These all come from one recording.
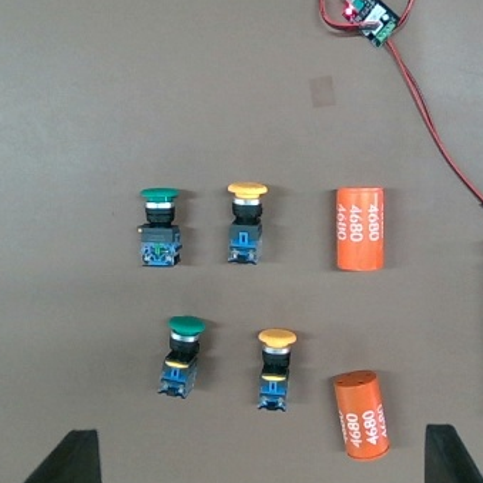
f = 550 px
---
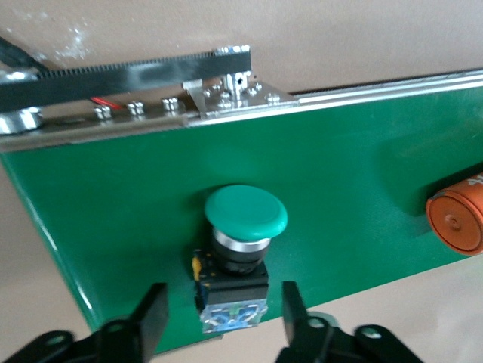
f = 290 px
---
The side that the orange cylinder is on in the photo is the right.
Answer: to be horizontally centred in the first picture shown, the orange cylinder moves left.
